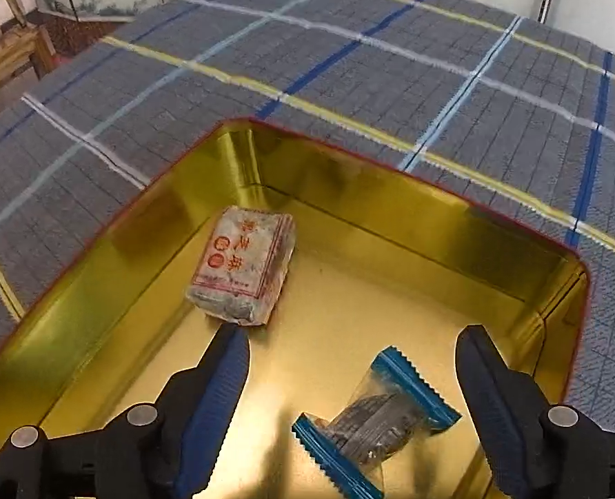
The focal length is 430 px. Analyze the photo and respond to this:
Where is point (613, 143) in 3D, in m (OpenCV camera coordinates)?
(0.220, -0.074, 0.242)

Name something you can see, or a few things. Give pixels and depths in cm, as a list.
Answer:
- blue-ended packet (374, 427): 13.5 cm
- gold-lined tin (87, 300): 16.2 cm
- paper-wrapped block (243, 265): 17.5 cm

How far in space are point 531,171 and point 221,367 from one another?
0.720 feet

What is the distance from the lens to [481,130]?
25.4cm

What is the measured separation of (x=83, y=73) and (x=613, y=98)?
1.592 feet

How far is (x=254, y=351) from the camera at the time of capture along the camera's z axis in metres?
0.18

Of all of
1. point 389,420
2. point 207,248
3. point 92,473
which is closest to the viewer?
point 92,473

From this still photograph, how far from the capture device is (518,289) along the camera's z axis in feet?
0.56

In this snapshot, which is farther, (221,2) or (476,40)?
(221,2)

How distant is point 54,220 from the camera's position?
0.762ft

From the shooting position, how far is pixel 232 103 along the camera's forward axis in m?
0.28

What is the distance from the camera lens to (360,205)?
19.4 centimetres

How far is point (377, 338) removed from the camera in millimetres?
180

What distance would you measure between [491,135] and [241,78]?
0.19m

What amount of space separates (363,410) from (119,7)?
1421 mm

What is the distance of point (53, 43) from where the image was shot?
1.50 metres

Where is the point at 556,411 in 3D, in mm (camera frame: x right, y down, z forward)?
(49, 34, 71)

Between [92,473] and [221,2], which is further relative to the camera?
[221,2]
